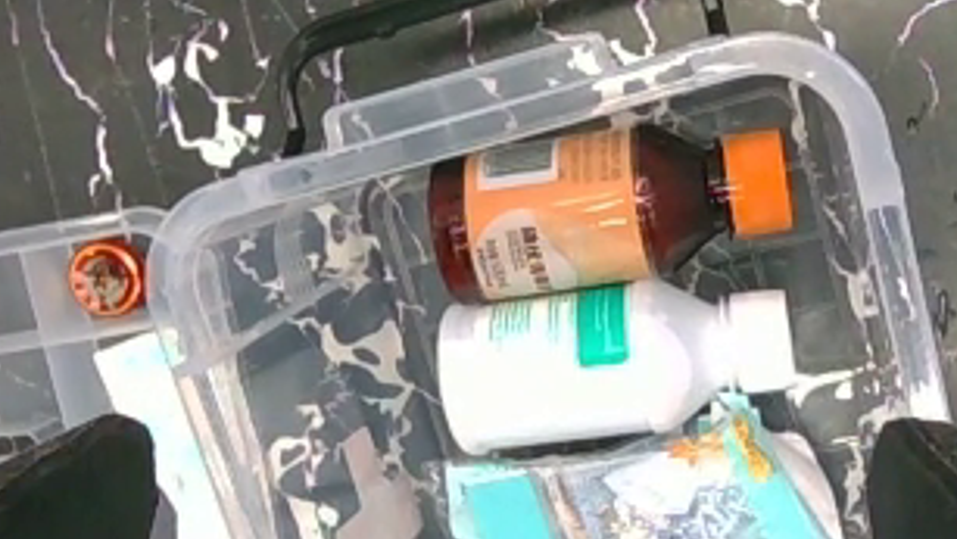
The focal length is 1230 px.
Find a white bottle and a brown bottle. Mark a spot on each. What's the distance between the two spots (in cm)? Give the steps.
White bottle: pixel (618, 359), depth ≈ 34.1 cm
Brown bottle: pixel (596, 204), depth ≈ 33.2 cm
Gap in the image plane ≈ 4.3 cm
Depth gap = 34.1 − 33.2 = 0.9 cm
Distance = √(gap in the image plane² + depth gap²) = √(4.3² + 0.9²) = 4.4 cm
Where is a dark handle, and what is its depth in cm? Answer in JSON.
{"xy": [369, 23], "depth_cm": 29.4}
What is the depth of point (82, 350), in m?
0.41
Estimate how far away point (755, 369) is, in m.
0.34
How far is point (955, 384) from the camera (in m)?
0.37
